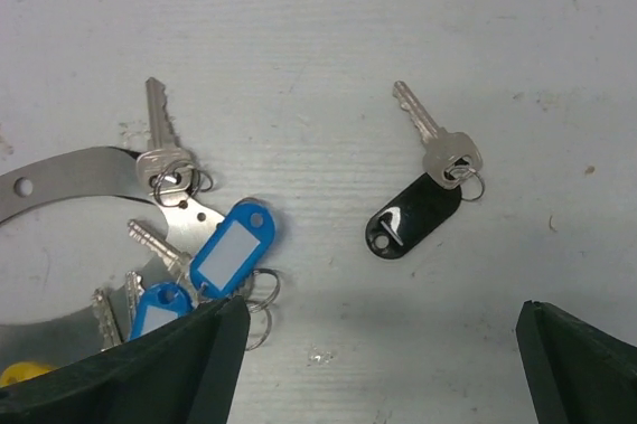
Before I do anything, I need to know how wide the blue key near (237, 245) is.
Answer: 2.3 centimeters
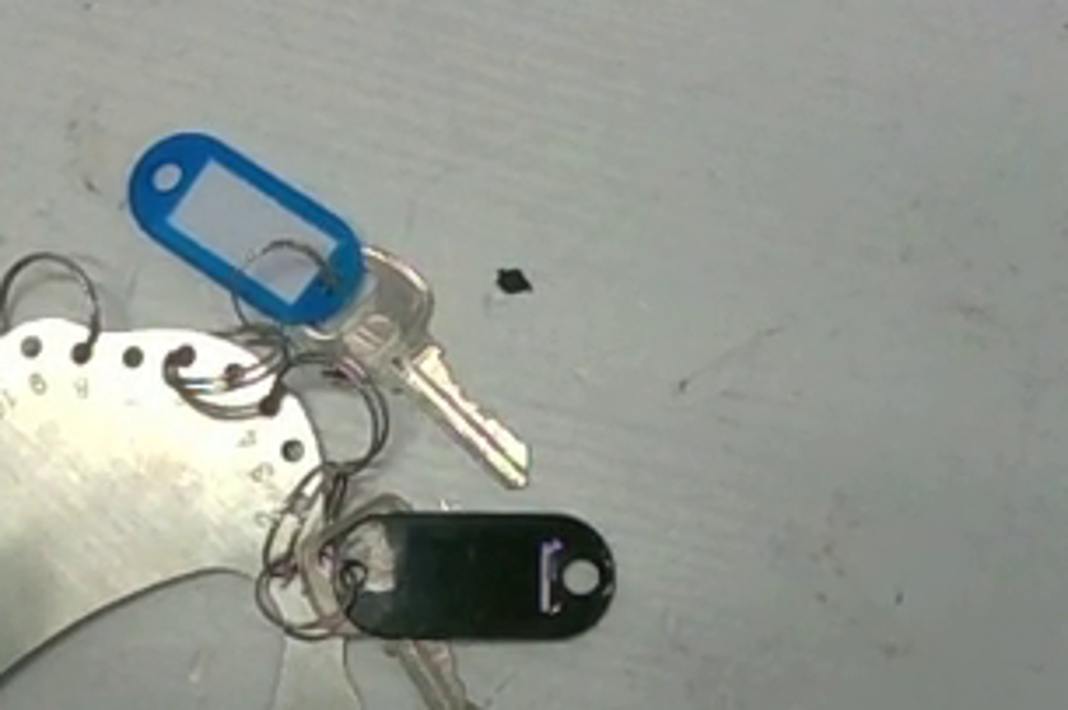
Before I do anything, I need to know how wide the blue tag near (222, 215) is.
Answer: 2.1 centimeters
